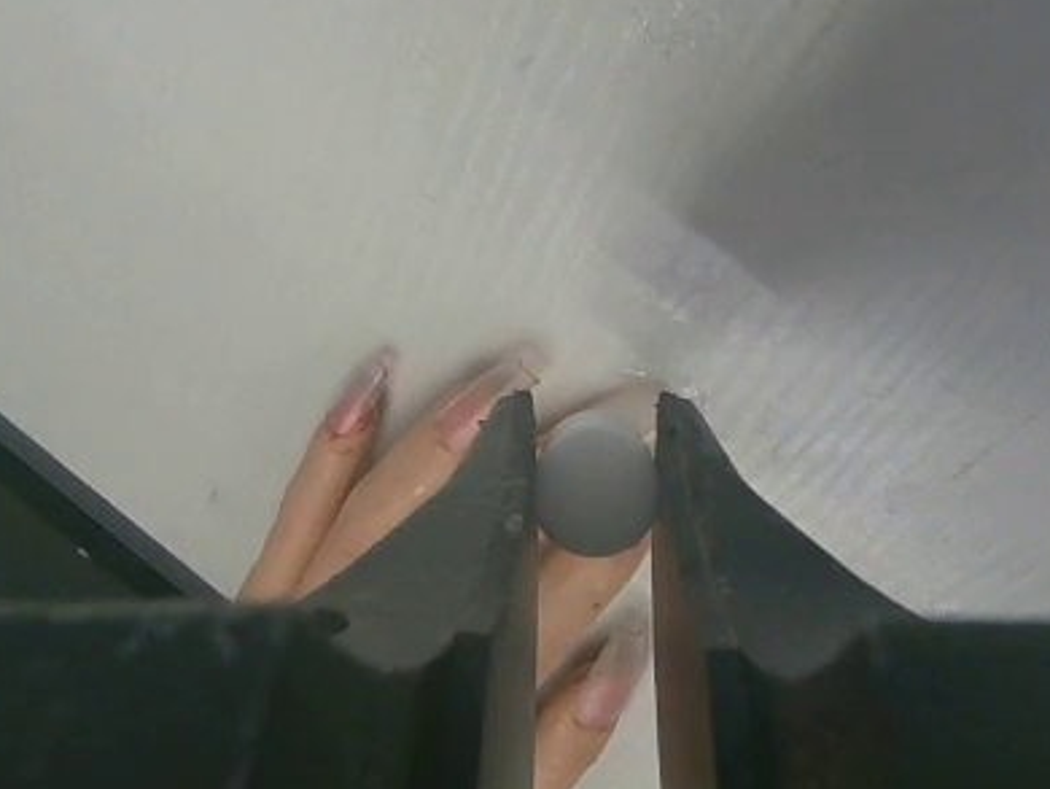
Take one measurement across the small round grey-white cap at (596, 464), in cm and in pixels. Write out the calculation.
True size: about 1.7 cm
Endpoints: (596, 413), (596, 556)
Size in the image = 556 - 413 = 143 px
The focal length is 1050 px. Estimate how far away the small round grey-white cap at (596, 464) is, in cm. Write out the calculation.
Distance from the camera = focal length * true size / size in the image = 1050 * 1.7 / 143 = 12.5 cm
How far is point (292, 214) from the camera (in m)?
0.197
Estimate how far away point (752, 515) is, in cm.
9.8
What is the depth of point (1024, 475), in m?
0.152
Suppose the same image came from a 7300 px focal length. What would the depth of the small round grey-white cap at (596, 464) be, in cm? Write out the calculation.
Distance from the camera = focal length * true size / size in the image = 7300 * 1.7 / 143 = 86.8 cm
